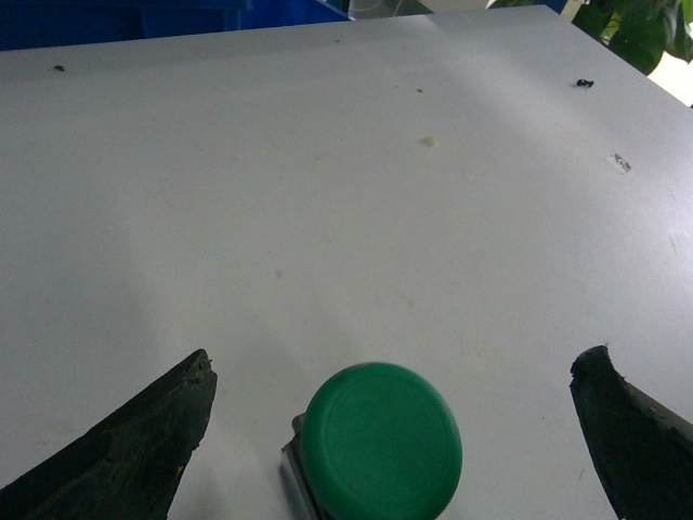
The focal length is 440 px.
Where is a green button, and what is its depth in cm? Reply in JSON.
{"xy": [381, 444], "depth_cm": 9.3}
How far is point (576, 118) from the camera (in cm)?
35.7
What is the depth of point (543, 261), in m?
0.249
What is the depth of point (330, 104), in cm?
29.7
